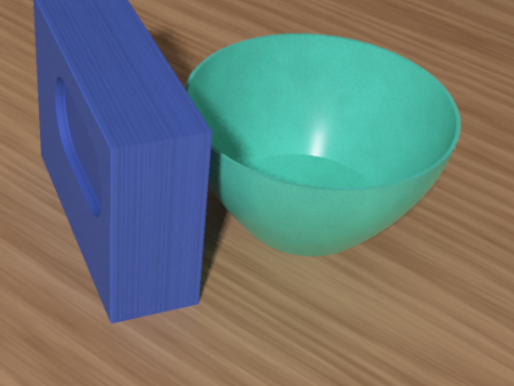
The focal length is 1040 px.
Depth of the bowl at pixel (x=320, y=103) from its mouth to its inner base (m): 0.05 metres
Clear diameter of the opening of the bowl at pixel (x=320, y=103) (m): 0.11 metres
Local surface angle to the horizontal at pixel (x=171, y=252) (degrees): 90 deg
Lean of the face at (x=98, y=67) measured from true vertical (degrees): 90 deg
